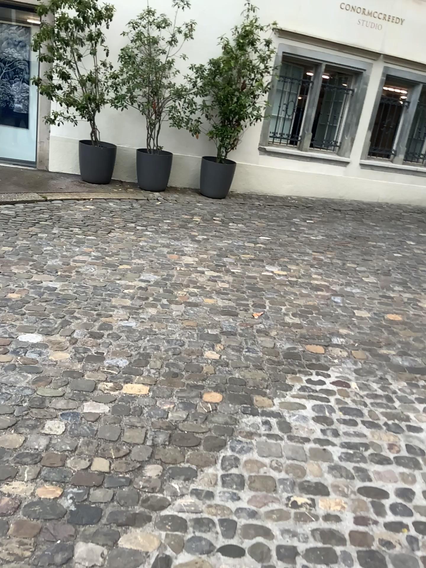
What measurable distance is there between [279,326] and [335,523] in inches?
62.7

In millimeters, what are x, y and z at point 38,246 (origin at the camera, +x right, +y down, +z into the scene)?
(-1515, -274, 4090)

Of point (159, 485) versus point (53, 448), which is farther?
point (53, 448)

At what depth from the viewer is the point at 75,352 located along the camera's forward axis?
255cm

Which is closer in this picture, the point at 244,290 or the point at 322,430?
the point at 322,430

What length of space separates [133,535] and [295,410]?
1021 millimetres

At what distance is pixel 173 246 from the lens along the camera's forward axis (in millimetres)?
4531

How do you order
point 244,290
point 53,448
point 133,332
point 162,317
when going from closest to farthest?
point 53,448 < point 133,332 < point 162,317 < point 244,290

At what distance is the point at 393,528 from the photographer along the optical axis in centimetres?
167

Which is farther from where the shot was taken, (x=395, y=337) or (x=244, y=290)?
(x=244, y=290)

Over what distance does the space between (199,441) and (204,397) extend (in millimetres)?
323

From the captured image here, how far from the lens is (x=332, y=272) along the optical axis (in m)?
4.38

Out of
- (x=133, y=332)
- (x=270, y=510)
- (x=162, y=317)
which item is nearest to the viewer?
(x=270, y=510)

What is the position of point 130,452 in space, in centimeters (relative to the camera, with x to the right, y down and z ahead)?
(-33, 70, 188)

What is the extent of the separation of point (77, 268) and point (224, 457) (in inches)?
88.5

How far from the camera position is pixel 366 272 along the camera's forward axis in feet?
14.8

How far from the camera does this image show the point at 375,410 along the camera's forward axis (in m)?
2.36

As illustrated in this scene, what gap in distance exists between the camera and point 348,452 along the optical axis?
2.04m

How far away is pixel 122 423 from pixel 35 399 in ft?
1.41

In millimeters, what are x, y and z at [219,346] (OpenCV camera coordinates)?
(44, 408, 2811)

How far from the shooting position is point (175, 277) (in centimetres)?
378

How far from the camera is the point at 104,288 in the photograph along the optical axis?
3408 mm

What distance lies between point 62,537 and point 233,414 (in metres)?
0.92
